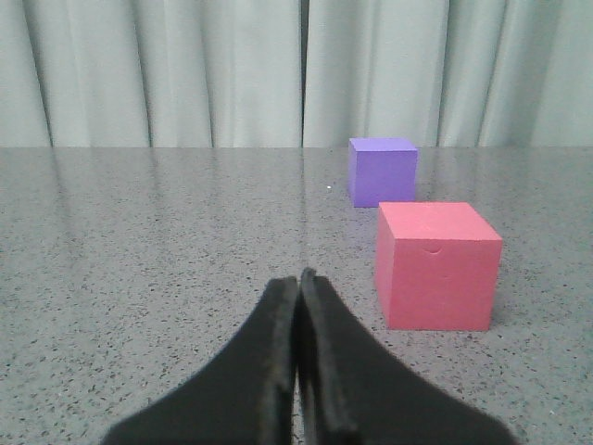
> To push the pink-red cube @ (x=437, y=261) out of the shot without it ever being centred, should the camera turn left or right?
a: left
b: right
a
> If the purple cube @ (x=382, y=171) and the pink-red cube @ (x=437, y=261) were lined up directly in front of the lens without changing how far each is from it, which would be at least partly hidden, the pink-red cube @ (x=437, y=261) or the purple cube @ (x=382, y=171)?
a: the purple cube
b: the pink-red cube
a
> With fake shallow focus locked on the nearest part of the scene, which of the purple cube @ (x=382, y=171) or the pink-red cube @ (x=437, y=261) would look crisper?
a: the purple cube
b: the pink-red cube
b
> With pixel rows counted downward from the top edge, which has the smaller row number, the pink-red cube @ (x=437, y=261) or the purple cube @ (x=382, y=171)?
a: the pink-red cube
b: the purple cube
b
